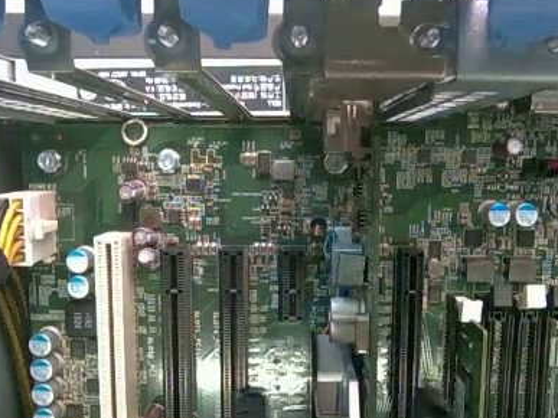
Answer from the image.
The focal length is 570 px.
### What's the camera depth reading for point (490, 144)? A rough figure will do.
196 millimeters

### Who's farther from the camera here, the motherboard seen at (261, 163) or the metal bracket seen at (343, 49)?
the motherboard

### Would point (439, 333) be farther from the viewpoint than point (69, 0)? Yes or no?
yes

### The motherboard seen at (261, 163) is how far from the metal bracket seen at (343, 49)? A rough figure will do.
110 millimeters

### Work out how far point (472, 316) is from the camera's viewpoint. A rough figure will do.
182 millimeters

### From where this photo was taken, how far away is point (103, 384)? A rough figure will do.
195 millimeters

